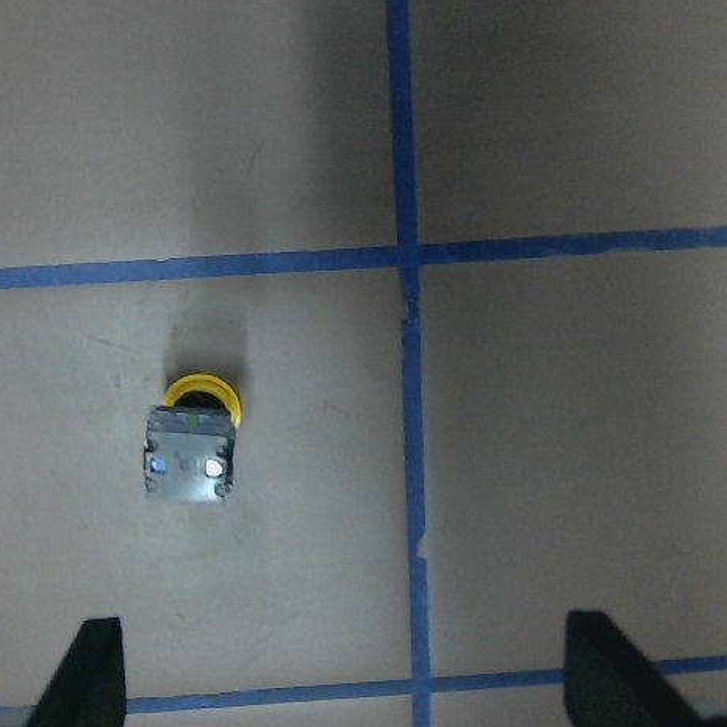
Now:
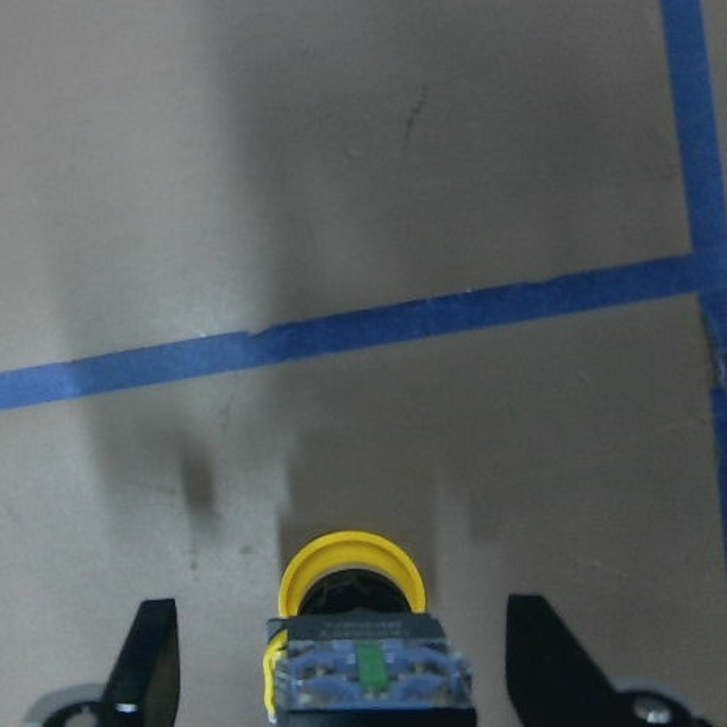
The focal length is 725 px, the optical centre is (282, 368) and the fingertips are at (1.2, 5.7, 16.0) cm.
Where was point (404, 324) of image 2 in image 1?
[241, 266]
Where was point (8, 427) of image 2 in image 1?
[20, 298]
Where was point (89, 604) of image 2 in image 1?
[57, 401]
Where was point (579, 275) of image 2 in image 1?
[337, 250]
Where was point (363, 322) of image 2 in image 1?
[219, 262]
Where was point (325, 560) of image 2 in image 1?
[192, 389]
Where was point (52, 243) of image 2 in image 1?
[52, 198]
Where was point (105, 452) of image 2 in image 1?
[73, 318]
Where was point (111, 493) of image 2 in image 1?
[75, 341]
